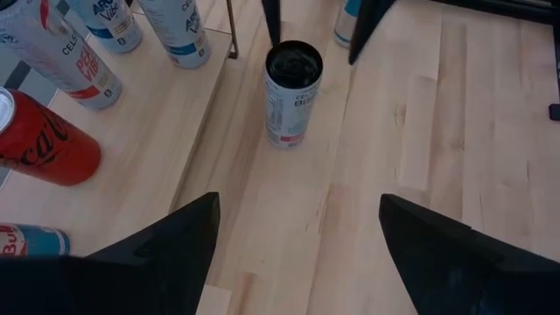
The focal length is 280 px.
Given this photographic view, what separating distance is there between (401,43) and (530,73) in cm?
21.8

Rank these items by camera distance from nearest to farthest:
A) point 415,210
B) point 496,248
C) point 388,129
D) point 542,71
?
point 496,248 → point 415,210 → point 388,129 → point 542,71

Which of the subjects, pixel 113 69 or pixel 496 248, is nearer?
pixel 496 248

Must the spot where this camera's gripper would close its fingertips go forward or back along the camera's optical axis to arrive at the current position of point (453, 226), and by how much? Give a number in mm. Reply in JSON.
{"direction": "back", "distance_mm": 31}

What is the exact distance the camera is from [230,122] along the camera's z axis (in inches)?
16.32

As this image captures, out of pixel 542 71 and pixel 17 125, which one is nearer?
pixel 17 125

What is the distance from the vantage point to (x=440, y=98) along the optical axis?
44.2 cm

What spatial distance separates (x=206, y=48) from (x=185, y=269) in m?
0.361

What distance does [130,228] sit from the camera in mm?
320

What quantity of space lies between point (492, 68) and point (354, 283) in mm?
414

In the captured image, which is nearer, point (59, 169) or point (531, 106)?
point (59, 169)

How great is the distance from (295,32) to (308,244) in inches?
13.28

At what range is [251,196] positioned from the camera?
382mm

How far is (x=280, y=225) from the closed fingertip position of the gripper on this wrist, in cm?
27.1

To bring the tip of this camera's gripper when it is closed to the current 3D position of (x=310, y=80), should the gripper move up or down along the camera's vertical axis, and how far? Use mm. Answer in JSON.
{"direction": "up", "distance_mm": 94}

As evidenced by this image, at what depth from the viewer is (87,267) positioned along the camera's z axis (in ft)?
0.124

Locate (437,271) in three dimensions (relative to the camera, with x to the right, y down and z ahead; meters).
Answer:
(0.043, 0.031, 0.077)

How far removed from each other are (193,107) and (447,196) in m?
0.368

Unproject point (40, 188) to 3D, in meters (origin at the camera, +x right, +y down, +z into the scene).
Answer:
(-0.283, 0.033, 0.328)

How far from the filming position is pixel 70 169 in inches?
11.73

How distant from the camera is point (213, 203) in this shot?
91 millimetres

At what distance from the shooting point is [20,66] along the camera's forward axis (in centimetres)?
137.5

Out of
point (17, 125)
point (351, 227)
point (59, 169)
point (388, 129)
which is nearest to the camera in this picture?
point (17, 125)

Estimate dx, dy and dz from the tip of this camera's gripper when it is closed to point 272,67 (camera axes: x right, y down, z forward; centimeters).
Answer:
(-1.9, -10.6, 15.6)

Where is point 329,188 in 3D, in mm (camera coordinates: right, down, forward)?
(65, 39, 390)

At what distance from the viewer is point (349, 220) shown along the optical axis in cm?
37.8

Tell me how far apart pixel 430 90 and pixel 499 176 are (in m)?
0.161
